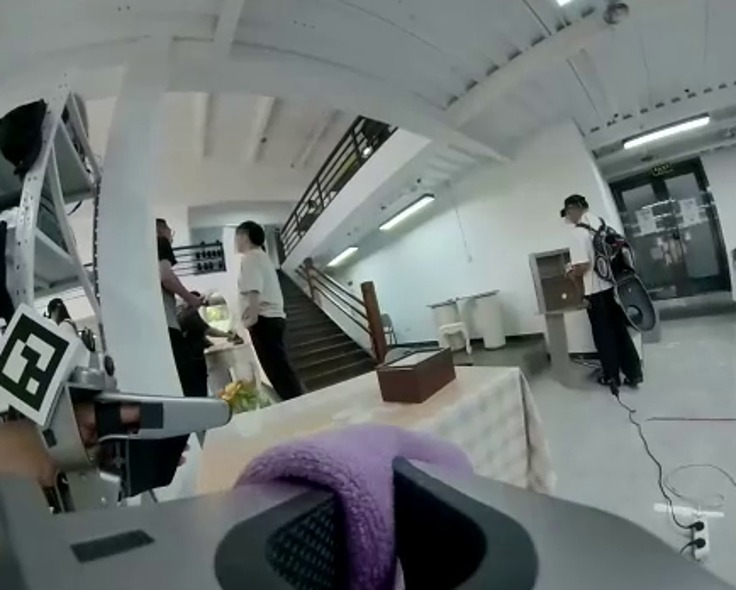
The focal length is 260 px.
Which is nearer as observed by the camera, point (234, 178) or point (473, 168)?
point (473, 168)

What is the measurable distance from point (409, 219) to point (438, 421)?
4476 mm

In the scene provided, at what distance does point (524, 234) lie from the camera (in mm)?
2942

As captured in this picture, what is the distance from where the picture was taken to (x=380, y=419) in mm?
516

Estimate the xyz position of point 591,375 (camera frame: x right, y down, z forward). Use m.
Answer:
(2.238, 0.735, 1.952)

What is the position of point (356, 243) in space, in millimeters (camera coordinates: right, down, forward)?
(-252, -1174, 5843)

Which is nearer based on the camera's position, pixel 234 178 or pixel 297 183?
pixel 234 178

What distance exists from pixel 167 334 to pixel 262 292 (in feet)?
2.746

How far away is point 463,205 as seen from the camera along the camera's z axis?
11.958 ft

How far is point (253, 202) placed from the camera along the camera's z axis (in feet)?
23.441

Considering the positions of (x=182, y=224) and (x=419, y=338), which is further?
(x=182, y=224)

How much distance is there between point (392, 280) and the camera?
5.156m

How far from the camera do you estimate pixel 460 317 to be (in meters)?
3.666

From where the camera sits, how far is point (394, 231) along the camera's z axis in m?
4.949

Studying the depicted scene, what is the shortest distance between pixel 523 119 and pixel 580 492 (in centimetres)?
346.8

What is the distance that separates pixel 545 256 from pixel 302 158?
7.298 m

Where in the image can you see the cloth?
(351, 495)

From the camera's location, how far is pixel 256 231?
2.016 metres
